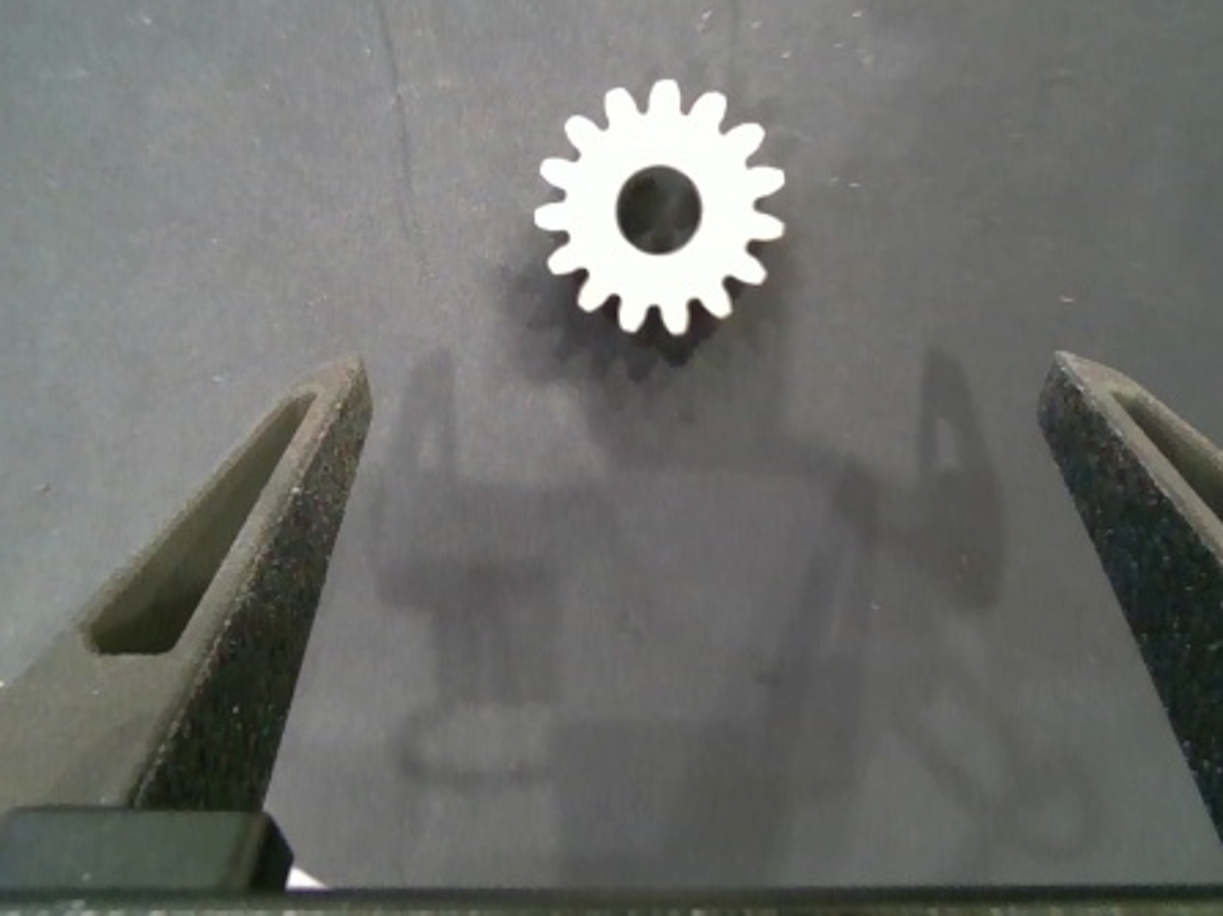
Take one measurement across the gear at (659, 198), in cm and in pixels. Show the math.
True size ≈ 3.8 cm
Endpoints: (659, 83), (659, 308)
Size in pixels = 308 - 83 = 225 px
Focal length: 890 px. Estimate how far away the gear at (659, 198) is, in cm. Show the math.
Distance = focal length * true size / size in pixels = 890 * 3.8 / 225 = 15.0 cm
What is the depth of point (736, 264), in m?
0.15
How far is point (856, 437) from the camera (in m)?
0.18
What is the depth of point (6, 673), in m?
0.20
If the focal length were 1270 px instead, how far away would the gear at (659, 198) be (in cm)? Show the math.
Distance = focal length * true size / size in pixels = 1270 * 3.8 / 225 = 21.4 cm
